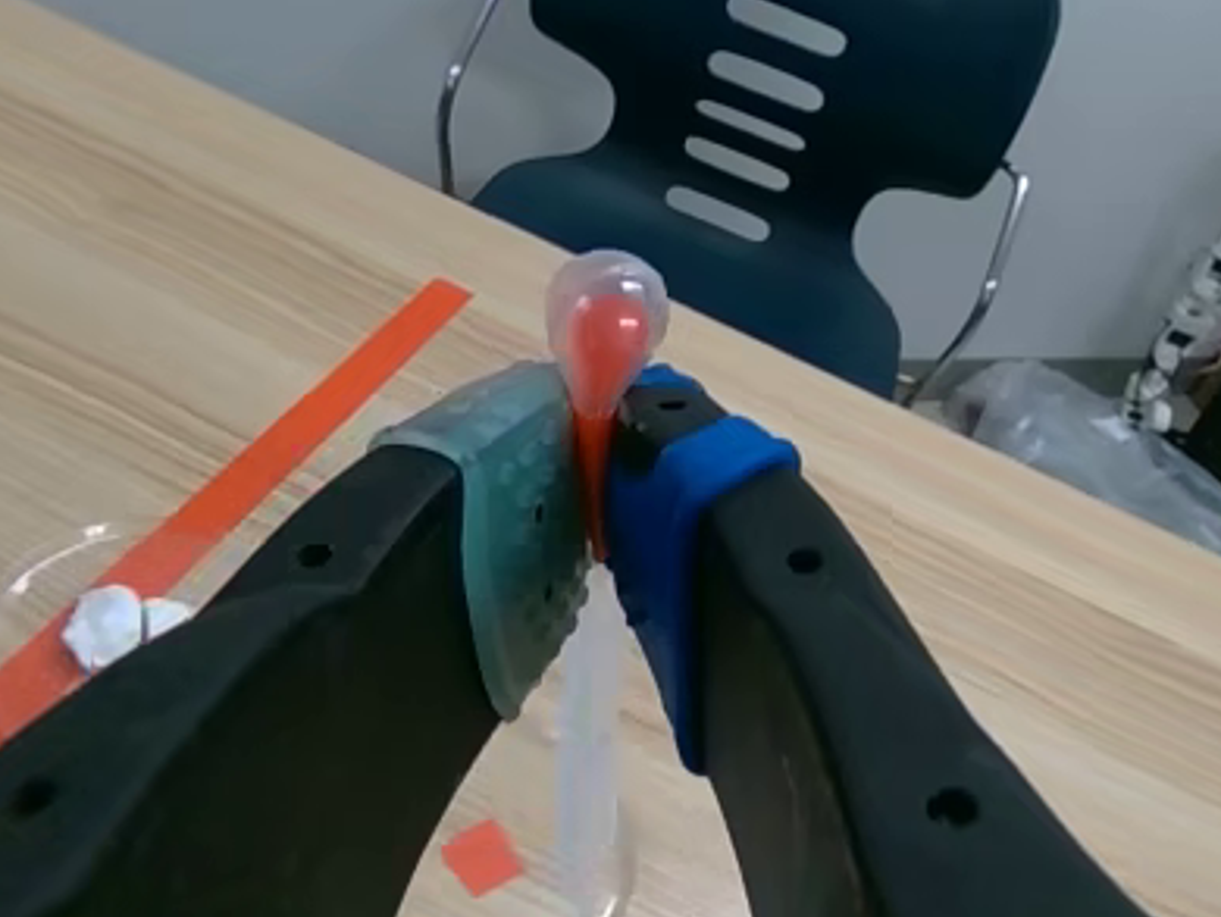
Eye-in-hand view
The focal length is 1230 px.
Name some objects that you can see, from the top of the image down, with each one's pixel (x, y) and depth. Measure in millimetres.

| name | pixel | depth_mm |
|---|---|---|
| white cotton ball | [161, 614] | 375 |
| white cotton ball | [101, 627] | 365 |
| orange paper square | [483, 859] | 361 |

